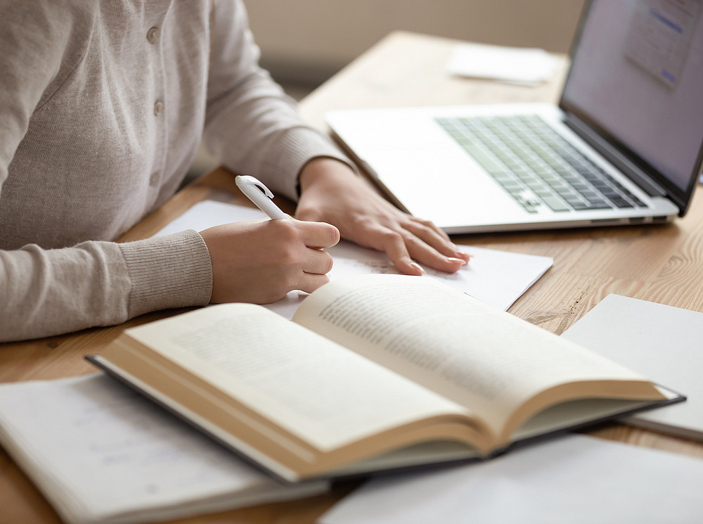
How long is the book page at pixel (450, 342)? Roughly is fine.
22 cm

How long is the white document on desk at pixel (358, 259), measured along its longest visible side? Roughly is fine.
30 cm

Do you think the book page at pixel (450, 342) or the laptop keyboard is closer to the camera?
the book page

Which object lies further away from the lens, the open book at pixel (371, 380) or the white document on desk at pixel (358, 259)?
the white document on desk

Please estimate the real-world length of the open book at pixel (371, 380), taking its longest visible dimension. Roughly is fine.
36 cm

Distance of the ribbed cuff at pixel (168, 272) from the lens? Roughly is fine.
80 cm

